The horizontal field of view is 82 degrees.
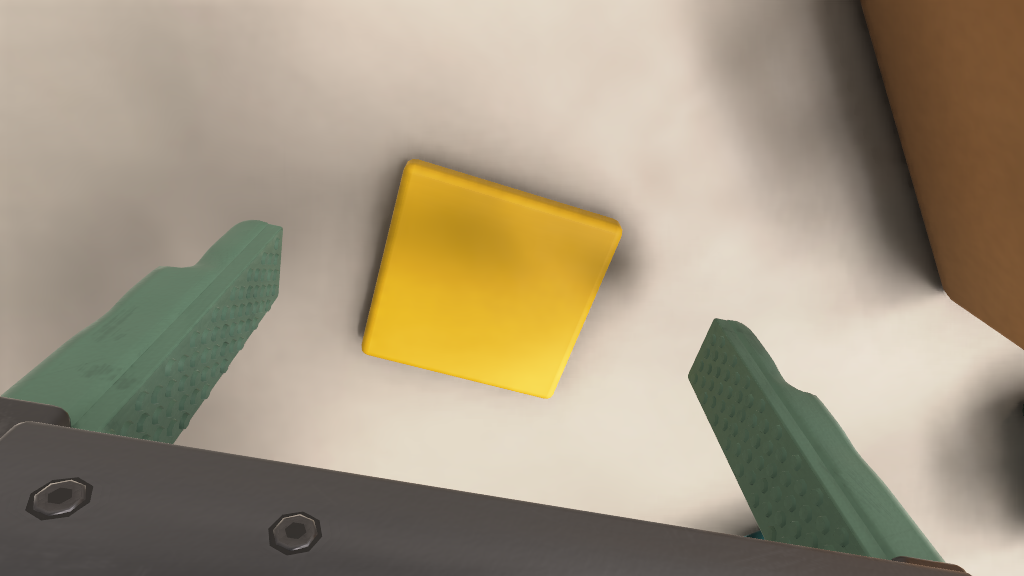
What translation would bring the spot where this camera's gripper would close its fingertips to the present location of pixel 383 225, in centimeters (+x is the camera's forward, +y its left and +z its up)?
(3.7, 3.8, 2.5)

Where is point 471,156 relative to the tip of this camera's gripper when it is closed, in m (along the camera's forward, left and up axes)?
(0.027, 0.009, 0.045)

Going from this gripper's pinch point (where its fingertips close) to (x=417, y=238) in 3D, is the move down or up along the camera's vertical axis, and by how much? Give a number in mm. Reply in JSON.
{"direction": "up", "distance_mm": 20}

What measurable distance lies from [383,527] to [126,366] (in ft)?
0.18

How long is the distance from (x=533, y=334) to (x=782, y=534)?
0.334 ft

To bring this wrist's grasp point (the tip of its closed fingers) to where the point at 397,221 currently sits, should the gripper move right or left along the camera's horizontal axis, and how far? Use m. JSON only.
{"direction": "left", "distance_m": 0.032}

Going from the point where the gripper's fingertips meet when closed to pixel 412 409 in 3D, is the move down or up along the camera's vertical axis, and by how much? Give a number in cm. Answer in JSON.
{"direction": "down", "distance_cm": 4.1}

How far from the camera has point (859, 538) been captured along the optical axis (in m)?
0.09

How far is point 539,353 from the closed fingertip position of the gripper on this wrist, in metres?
0.05

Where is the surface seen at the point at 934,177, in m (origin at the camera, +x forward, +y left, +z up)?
(0.168, -0.121, 0.032)

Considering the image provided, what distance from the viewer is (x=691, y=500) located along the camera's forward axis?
0.814ft

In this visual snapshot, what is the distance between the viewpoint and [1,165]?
0.18 metres

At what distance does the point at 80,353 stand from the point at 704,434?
207 millimetres

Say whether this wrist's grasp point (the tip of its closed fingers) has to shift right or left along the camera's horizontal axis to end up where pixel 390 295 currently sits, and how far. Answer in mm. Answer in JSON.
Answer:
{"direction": "left", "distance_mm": 36}

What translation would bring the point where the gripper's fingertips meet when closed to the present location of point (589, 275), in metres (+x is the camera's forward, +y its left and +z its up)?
(0.035, -0.028, 0.009)

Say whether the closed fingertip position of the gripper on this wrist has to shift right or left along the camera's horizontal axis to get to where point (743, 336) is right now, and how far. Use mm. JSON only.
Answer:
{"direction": "right", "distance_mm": 61}

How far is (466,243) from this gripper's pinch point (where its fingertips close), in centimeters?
3.6

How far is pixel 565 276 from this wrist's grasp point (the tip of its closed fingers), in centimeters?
4.1

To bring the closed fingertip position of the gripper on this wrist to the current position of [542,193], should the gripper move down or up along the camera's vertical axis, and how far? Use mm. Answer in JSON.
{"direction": "up", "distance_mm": 35}

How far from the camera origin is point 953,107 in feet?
0.47
